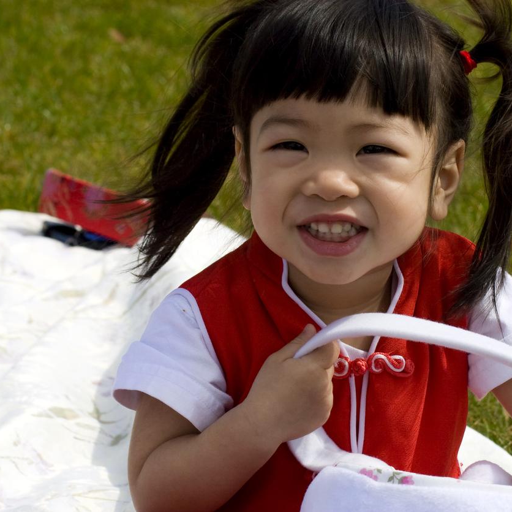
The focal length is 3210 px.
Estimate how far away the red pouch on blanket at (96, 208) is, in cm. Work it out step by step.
Endpoints: (41, 190), (144, 228)
True span ≈ 8.1 cm
Span in the image = sqrt((144 - 41)^2 + (228 - 190)^2) = 110 px
Distance from the camera = focal length * true span / span in the image = 3210 * 8.1 / 110 = 236.4 cm
